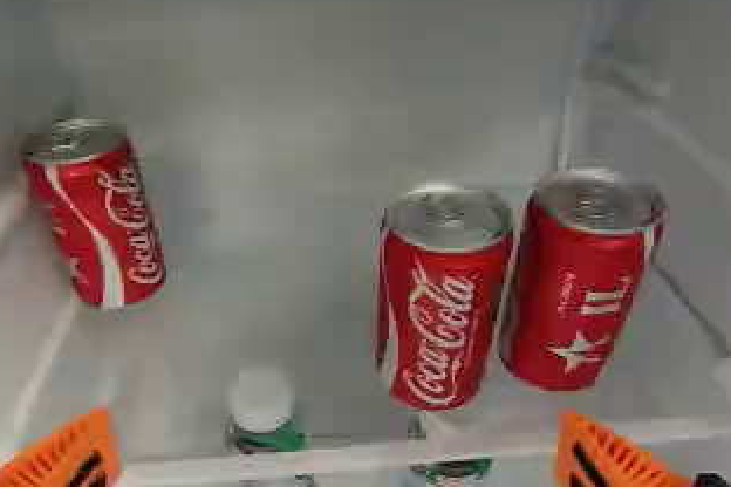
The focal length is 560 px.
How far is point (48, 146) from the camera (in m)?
0.301
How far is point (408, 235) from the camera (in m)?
0.232
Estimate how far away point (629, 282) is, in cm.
25.0
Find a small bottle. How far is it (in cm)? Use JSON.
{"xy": [263, 410], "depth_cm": 34.0}
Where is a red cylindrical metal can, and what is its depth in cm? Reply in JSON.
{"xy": [446, 235], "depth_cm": 23.1}
